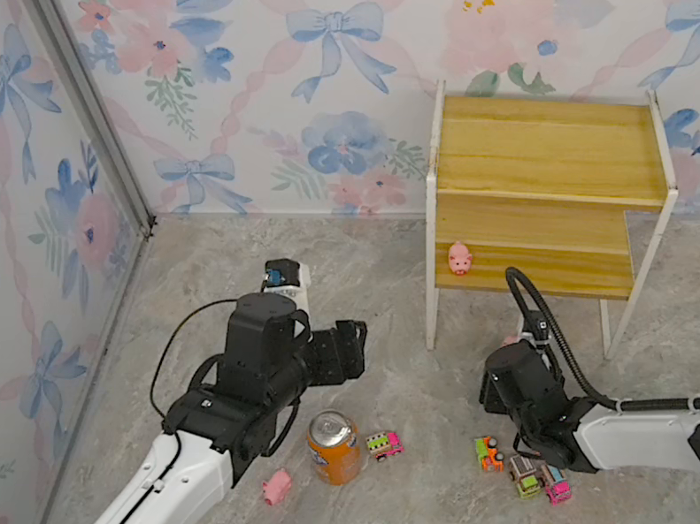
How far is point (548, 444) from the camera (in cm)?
72.8
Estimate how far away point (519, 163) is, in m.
0.834
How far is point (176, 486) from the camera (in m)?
0.516
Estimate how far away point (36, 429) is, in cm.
93.7
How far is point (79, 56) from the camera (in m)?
0.991
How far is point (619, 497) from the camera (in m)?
0.908
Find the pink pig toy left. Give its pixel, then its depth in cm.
(280, 483), 89.1 cm
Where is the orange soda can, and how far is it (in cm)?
(333, 444), 83.4 cm
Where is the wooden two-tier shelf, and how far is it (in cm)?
(534, 195), 79.8 cm
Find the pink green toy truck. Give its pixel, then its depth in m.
(387, 444), 0.918 m
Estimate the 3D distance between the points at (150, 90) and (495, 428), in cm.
75.6
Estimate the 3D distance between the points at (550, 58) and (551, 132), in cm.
20.6
